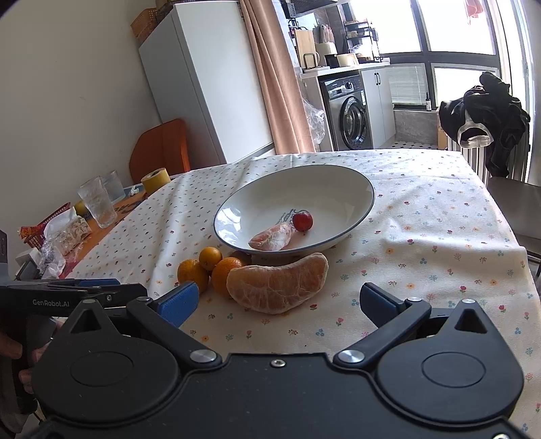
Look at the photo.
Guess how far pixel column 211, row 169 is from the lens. Approx. 65.3 cm
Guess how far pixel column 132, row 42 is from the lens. Approx. 102.8 cm
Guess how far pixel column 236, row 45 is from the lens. Approx. 100.2 cm
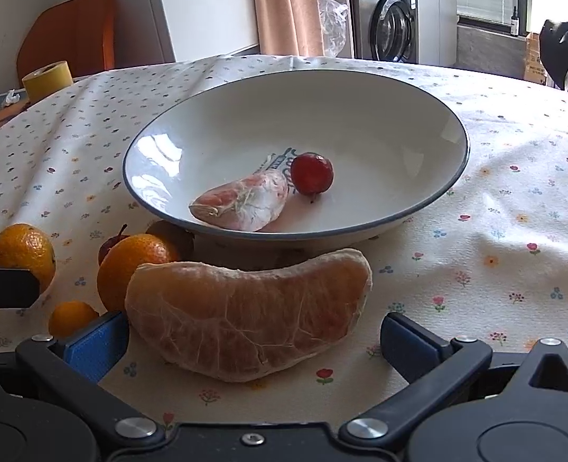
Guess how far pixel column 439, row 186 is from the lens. Approx. 17.0 cm
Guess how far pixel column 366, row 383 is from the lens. Approx. 14.0 cm
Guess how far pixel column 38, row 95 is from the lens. Approx. 48.7 cm
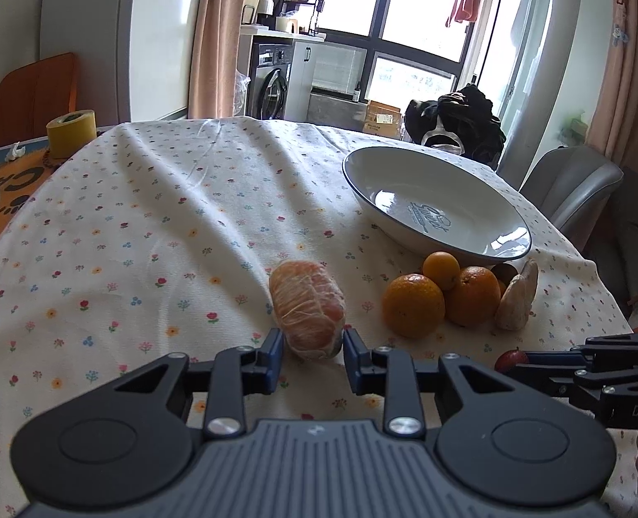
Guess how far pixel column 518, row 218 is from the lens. Approx. 28.5 cm
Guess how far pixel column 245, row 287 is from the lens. Approx. 19.0 cm
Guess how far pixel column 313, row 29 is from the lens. Approx. 212.5 cm
